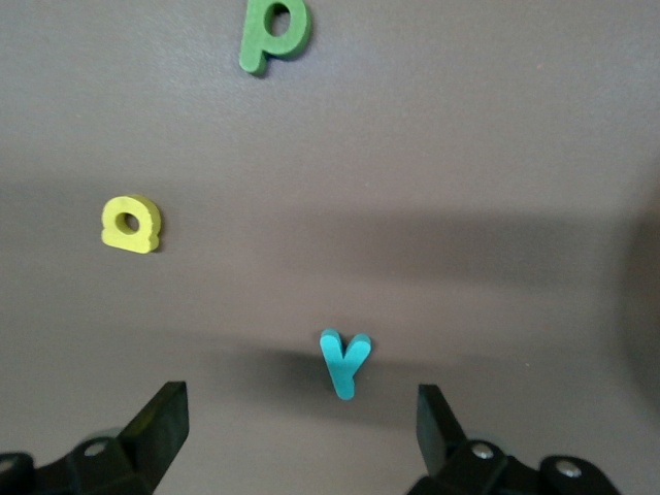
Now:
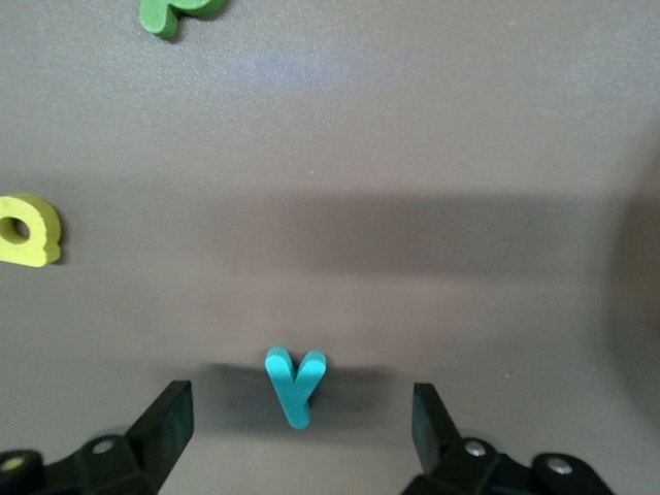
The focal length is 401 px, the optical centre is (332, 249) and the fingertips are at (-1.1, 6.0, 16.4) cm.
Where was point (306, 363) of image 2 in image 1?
[354, 344]
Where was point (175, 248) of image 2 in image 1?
[250, 242]
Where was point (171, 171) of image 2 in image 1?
[252, 180]
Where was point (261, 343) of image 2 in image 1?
[317, 325]
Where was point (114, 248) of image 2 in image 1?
[202, 240]
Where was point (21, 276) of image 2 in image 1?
[128, 260]
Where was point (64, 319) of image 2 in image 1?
[157, 297]
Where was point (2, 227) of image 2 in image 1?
[118, 220]
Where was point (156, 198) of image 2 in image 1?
[238, 201]
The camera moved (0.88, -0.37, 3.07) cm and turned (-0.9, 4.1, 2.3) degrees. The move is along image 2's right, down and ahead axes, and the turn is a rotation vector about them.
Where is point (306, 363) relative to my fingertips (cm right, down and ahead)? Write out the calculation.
In image 1: (354, 344)
Lens distortion: small
Corrected for the turn = (354, 344) rotated by (0.9, -4.1, -2.3) degrees = (329, 337)
Parallax in y = 337 - 363 = -26 px
Pixels from centre = 337 - 249 = 88 px
Depth = (focal length · move down - pixels from centre · move ahead) / parallax = (401 · (-0.37) - 88 · 3.07) / (-26) = (-148.37 - 270.16) / (-26) = -418.53 / (-26) = 16.1 cm
Right of the camera = (x - centre x) · depth / focal length = (306 - 332) · 16.1 / 401 = -1.0 cm
Down from the camera = (y - centre y) · depth / focal length = (363 - 249) · 16.1 / 401 = 4.6 cm
From the fingertips = (right, down, depth) - fingertips = (-1.0, 4.6, 16.1) - (-1.1, 6.0, 16.4) = (0.1, -1.4, -0.3) cm
Between the fingers? maybe
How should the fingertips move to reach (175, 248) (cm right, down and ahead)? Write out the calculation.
In image 1: (250, 242)
Lens distortion: small
Corrected for the turn = (250, 242) rotated by (0.9, -4.1, -2.3) degrees = (219, 239)
Parallax in x = 219 - 175 = 44 px
Pixels from centre = 219 - 332 = -113 px
Depth = (focal length · move right - pixels from centre · move ahead) / parallax = (401 · 0.88 - (-113) · 3.07) / 44 = (352.88 - (-346.91)) / 44 = 699.79 / 44 = 15.9 cm
Right of the camera = (x - centre x) · depth / focal length = (175 - 332) · 15.9 / 401 = -6.2 cm
Down from the camera = (y - centre y) · depth / focal length = (248 - 249) · 15.9 / 401 = 0.0 cm
From the fingertips = (right, down, depth) - fingertips = (-6.2, 0.0, 15.9) - (-1.1, 6.0, 16.4) = (-5.1, -6.0, -0.5) cm
Between the fingers? no
